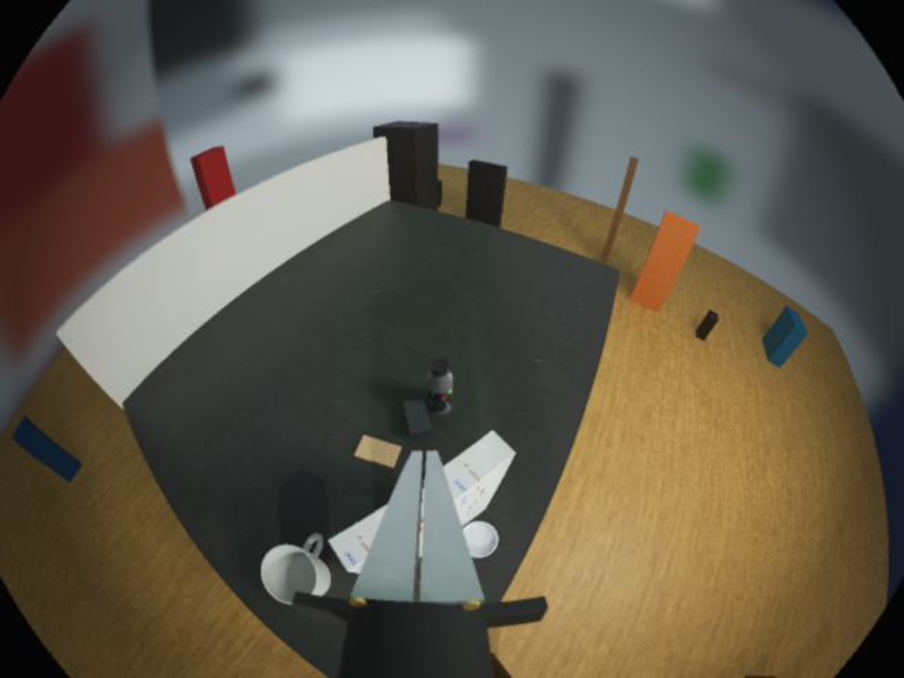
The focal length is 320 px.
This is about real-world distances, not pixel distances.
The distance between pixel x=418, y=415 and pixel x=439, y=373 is 4 inches.
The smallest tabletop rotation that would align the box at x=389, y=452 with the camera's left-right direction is 15 deg.
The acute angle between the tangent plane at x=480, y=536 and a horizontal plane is 0 deg.
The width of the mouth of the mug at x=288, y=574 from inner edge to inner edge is 3 inches.
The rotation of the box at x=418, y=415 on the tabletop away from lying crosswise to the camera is 75 deg.
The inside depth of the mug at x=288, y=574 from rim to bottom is 3 inches.
